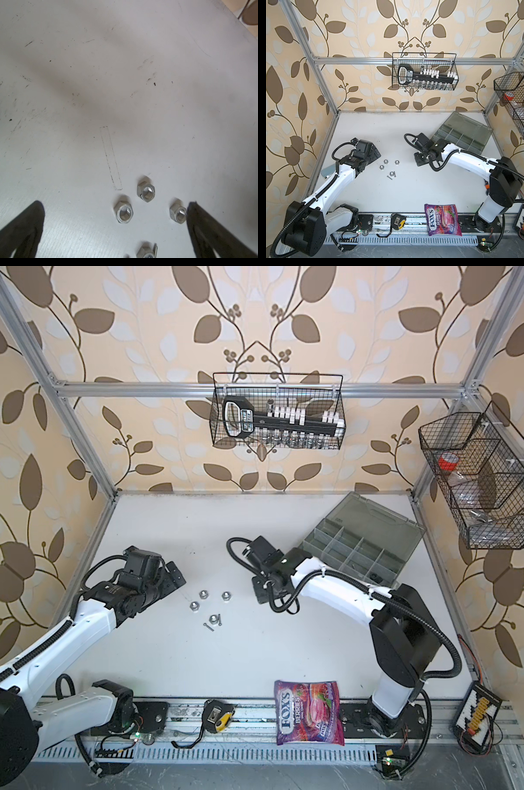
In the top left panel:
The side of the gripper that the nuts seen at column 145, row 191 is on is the right.
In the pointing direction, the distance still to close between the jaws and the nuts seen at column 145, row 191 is 10 cm.
